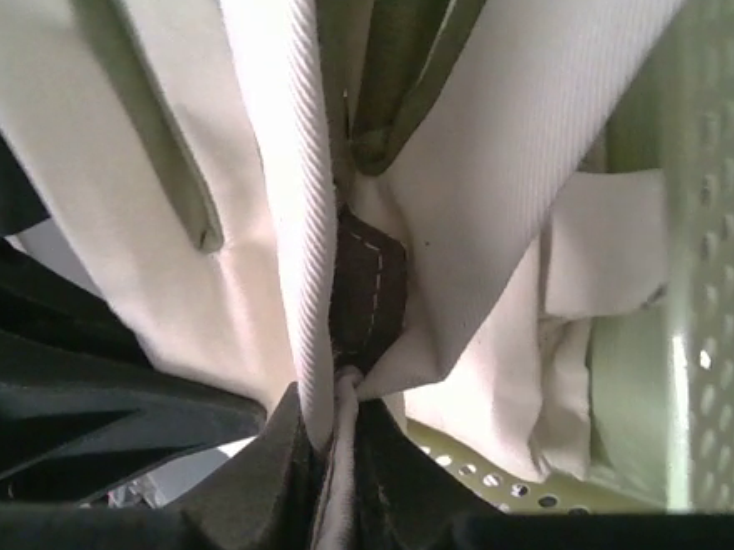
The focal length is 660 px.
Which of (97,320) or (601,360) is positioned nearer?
(97,320)

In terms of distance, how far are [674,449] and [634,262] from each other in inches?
2.21

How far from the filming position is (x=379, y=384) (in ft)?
0.41

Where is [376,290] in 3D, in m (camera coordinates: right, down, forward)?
(0.002, 0.003, 0.129)

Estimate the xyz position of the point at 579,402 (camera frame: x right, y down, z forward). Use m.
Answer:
(0.087, 0.052, 0.267)

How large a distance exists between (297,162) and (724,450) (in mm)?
168

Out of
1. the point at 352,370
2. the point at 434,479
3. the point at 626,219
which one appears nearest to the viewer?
the point at 434,479

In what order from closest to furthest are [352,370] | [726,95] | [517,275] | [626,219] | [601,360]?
[352,370], [726,95], [626,219], [517,275], [601,360]

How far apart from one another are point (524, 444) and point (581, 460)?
0.108 feet

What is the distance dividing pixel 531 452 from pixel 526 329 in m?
0.06

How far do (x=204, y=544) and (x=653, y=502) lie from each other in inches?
10.41

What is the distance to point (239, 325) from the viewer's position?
0.17 metres

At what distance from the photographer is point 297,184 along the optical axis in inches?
3.90

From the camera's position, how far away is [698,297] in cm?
16.4

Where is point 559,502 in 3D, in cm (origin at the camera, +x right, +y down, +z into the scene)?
(8.0, 9.5, 26.9)

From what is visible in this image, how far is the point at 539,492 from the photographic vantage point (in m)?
0.28

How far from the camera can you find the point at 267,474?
8.7 cm

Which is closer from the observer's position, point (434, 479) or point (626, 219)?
point (434, 479)

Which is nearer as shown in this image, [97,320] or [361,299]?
[361,299]

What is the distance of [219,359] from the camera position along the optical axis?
17.7cm

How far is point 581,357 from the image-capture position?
0.26 m

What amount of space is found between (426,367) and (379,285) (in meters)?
0.02

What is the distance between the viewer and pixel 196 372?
0.579 feet
